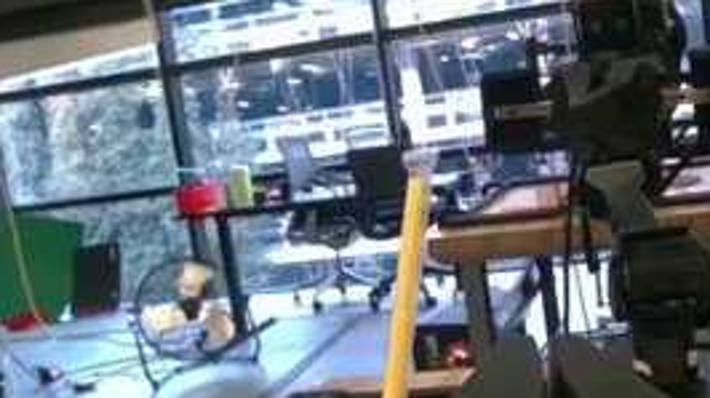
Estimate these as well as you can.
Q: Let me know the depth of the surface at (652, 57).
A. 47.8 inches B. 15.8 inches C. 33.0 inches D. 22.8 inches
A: D
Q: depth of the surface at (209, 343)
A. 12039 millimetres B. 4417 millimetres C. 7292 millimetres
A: B
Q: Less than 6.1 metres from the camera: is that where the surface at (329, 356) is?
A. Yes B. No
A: A
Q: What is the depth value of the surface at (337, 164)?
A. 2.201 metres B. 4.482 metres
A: B
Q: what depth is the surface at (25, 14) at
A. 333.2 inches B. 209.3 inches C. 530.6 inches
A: B
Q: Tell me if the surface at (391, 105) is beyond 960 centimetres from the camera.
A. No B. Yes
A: A
